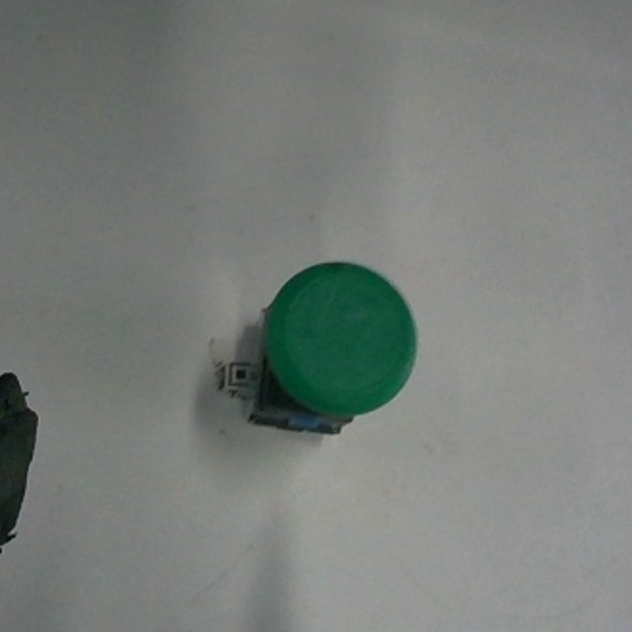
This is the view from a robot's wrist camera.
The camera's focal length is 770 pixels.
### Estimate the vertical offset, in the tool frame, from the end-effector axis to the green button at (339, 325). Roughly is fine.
Down 4 cm

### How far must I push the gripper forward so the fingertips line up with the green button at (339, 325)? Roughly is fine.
Approx. 7 cm

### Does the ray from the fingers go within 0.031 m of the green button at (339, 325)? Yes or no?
No

